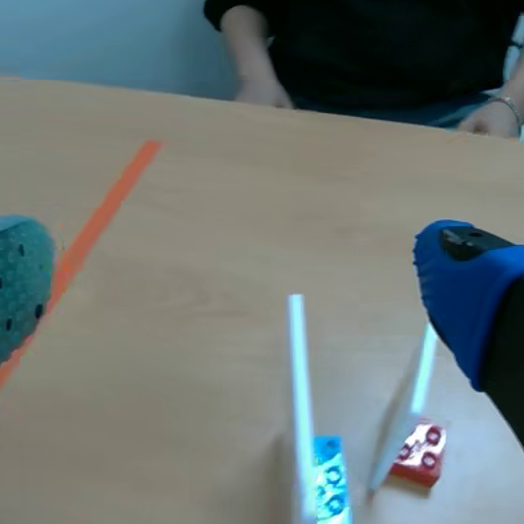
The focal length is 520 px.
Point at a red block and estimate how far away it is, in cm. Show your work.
Location: (418, 462)
Edges: (411, 480), (439, 425)
Size in the image = √((439 - 411)² + (480 - 425)²) = 62 px
Real size ≈ 3.8 cm
Distance = focal length · real size / size in the image = 520 · 3.8 / 62 = 31.9 cm
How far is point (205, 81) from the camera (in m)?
1.116
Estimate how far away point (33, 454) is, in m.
0.338
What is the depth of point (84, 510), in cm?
31.6
